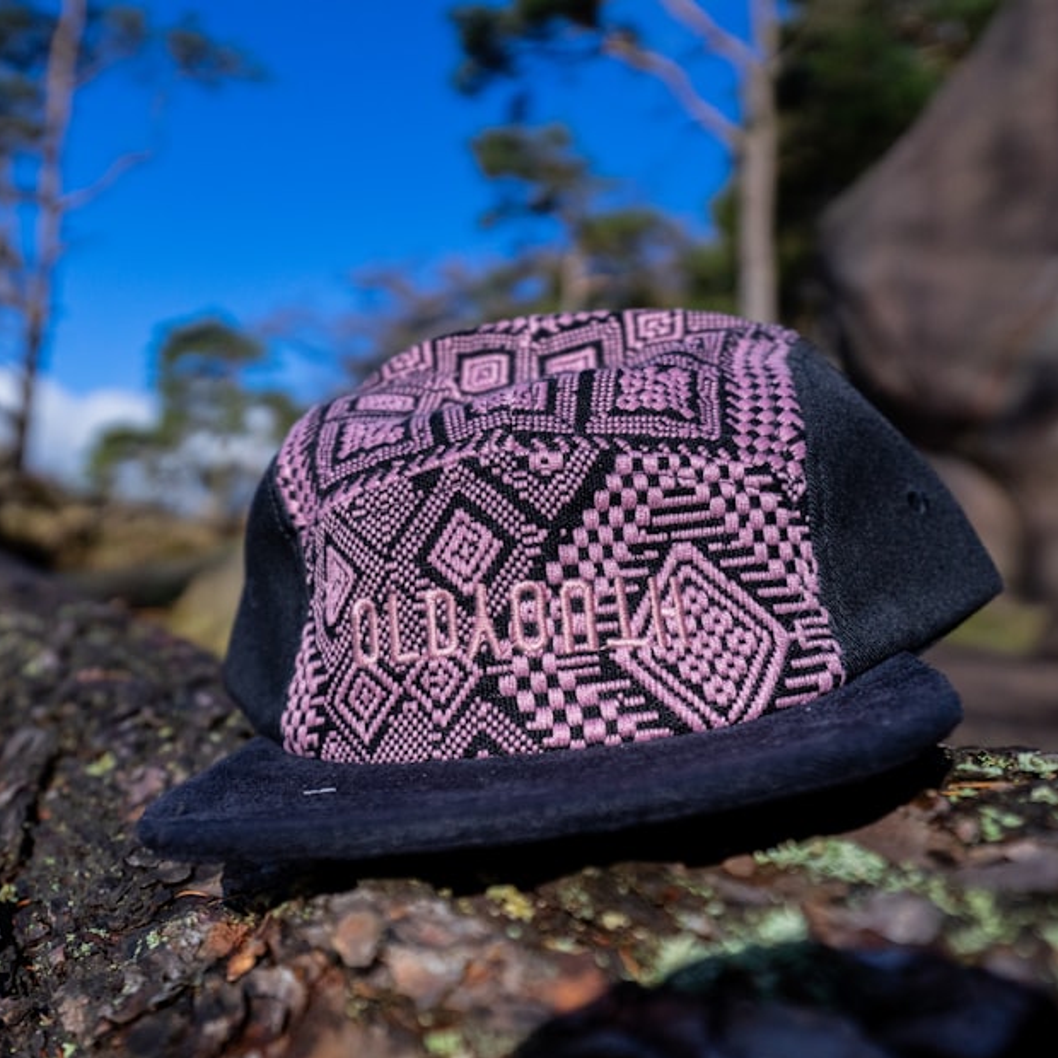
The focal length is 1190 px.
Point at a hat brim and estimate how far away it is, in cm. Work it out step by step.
Location: (546, 784)
Edges: (137, 831), (956, 722)
Size in the image = sqrt((956 - 137)^2 + (831 - 722)^2) = 826 px
True size: about 16.9 cm
Distance = focal length * true size / size in the image = 1190 * 16.9 / 826 = 24.3 cm
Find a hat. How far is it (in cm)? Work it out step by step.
Location: (581, 598)
Edges: (144, 816), (949, 495)
Size in the image = sqrt((949 - 144)^2 + (816 - 495)^2) = 867 px
True size: about 20.8 cm
Distance = focal length * true size / size in the image = 1190 * 20.8 / 867 = 28.5 cm
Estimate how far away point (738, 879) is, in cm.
24.2
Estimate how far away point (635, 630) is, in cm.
27.8
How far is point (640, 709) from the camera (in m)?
0.27
